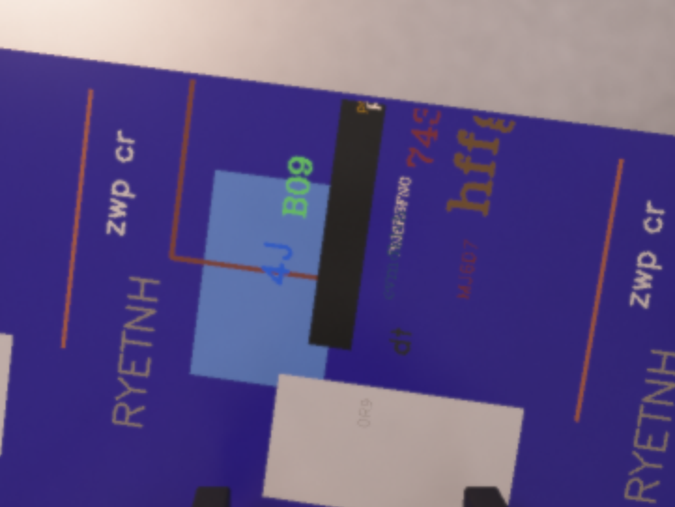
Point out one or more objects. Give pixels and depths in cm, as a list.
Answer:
- book (281, 345): 11.0 cm

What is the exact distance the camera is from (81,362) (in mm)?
109

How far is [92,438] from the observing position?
0.110 meters

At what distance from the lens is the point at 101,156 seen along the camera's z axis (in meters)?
0.107

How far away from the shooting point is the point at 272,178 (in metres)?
0.108

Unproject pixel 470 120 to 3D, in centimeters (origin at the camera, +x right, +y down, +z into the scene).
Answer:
(2.5, -2.5, 10.8)

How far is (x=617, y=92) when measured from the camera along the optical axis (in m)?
0.118

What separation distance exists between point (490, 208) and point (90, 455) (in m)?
0.092

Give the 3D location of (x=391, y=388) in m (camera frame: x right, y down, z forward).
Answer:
(0.010, 0.026, 0.111)

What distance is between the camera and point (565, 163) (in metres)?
0.109

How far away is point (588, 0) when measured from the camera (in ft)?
0.383

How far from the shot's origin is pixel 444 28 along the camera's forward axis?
0.382ft
